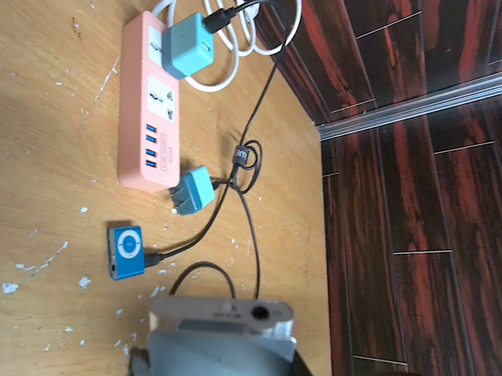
narrower than 2.1 cm, the teal adapter at <187, 37>? Answer yes or no.
no
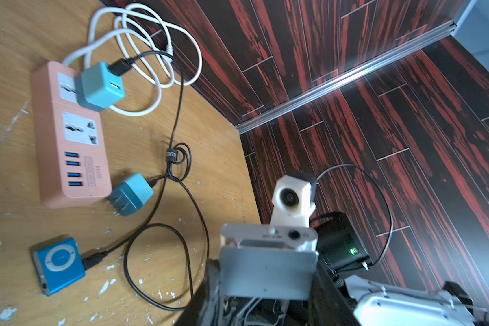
narrower than 2 cm, the teal charger at <98, 85>? Answer yes or no.
no
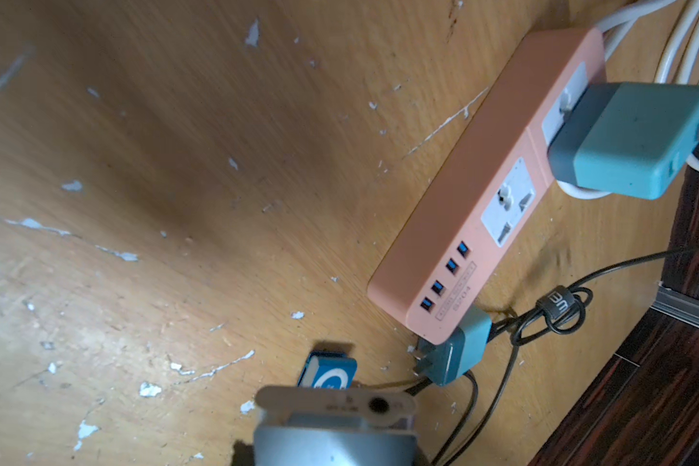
narrower than 10 cm, the power strip? Answer yes or no.
yes
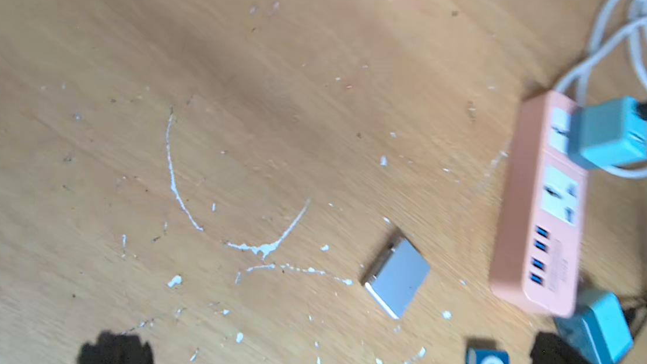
narrower than 3 cm, the pink power strip? Answer yes or no.
no
